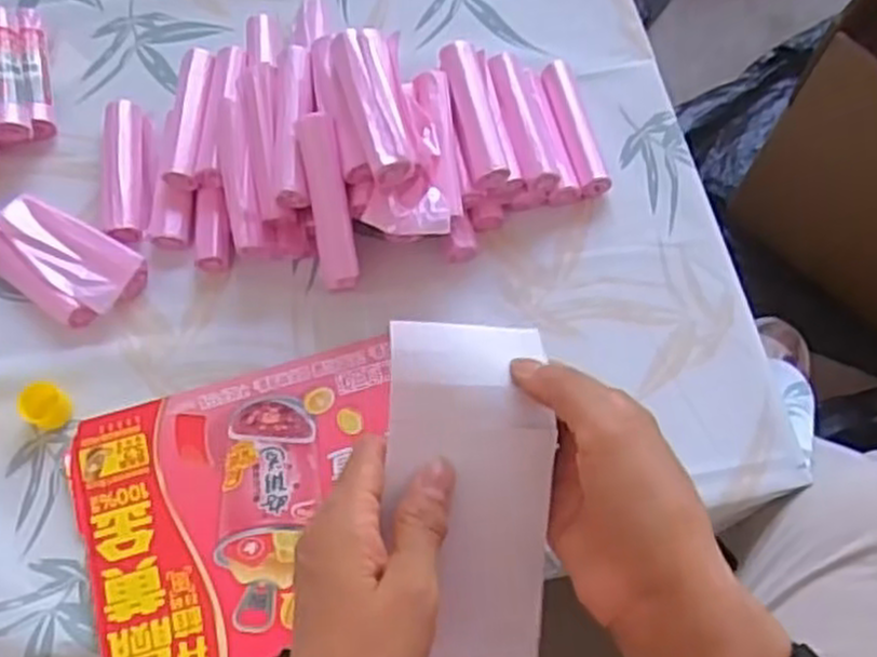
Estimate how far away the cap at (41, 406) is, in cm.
62.3
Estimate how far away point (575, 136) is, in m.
0.707
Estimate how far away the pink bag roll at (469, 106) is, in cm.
67.1
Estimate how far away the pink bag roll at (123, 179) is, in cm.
69.9
